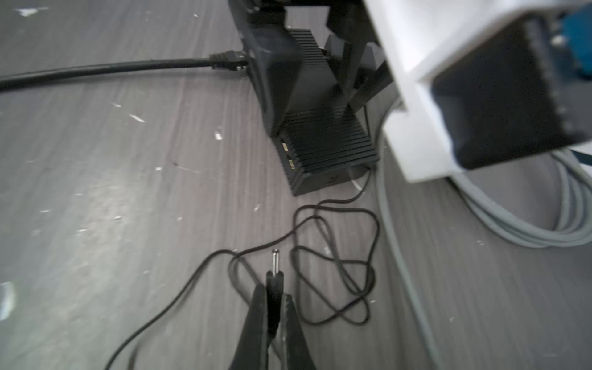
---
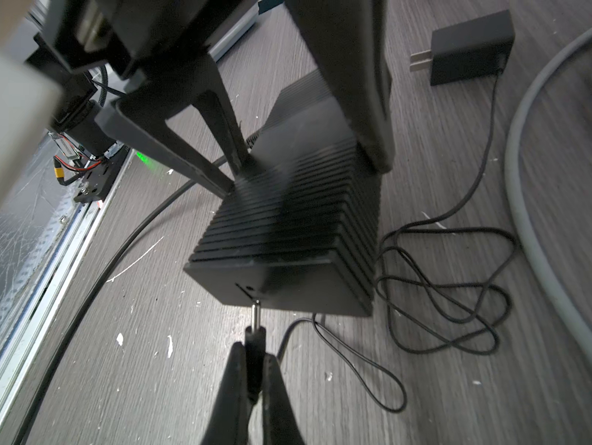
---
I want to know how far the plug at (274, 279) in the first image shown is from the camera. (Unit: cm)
9.0 centimeters.

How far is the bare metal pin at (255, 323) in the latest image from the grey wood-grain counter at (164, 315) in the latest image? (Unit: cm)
15.7 centimeters.

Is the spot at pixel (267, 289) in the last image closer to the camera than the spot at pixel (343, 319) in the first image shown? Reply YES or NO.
YES.

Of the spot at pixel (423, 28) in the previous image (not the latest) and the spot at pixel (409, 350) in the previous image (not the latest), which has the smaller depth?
The spot at pixel (423, 28) in the previous image (not the latest).

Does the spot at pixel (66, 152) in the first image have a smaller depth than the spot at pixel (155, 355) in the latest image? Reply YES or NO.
YES.

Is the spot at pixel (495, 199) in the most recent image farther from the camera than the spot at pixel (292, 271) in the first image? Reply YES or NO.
YES.

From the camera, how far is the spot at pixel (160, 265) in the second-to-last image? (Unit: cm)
11.9 centimeters.

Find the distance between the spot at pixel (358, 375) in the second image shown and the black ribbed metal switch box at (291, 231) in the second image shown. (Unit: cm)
11.0 centimeters.

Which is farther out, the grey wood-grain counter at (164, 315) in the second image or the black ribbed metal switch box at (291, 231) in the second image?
The grey wood-grain counter.

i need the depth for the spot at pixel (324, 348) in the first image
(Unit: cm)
12.2 centimeters.

